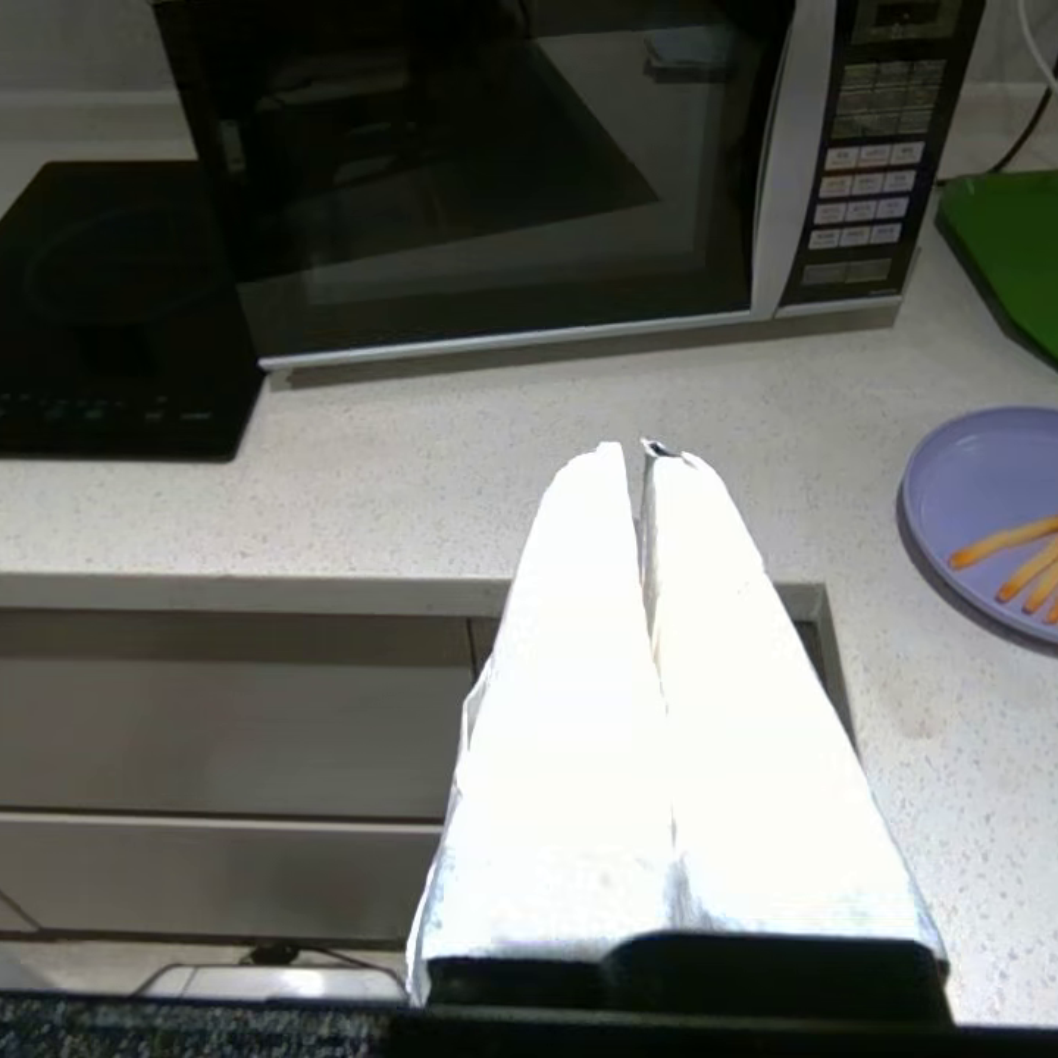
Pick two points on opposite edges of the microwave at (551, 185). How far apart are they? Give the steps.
Real size ≈ 47.5 cm
Edge pixels: (206, 185), (930, 185)
Size in pixels = 930 − 206 = 724 px
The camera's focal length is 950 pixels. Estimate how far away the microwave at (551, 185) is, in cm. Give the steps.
Depth = focal length × real size / size in pixels = 950 × 47.5 / 724 = 62.3 cm
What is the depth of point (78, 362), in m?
0.73
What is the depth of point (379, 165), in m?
0.59
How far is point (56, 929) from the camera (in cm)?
118.5
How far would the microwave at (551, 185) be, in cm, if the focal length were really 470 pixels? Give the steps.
Depth = focal length × real size / size in pixels = 470 × 47.5 / 724 = 30.8 cm
